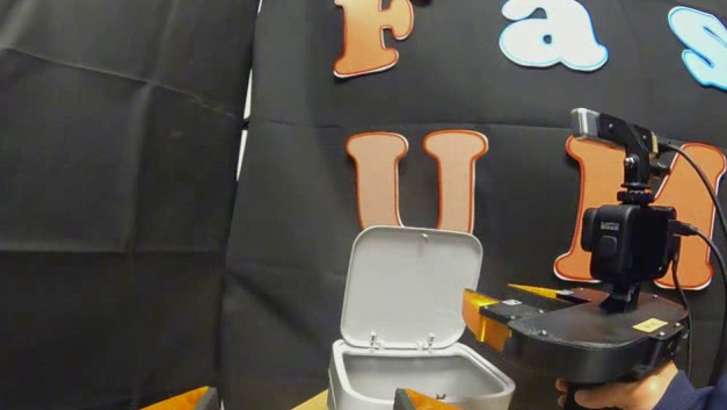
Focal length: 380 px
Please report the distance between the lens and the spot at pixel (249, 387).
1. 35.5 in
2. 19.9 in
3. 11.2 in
1.

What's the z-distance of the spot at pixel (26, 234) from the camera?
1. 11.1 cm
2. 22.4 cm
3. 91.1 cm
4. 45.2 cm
4.

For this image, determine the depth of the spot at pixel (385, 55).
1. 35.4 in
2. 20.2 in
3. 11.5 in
1.

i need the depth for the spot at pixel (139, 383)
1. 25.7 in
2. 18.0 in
1.

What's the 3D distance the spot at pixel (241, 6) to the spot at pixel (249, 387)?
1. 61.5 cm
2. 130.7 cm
2.

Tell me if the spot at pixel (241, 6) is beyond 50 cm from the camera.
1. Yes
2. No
1.

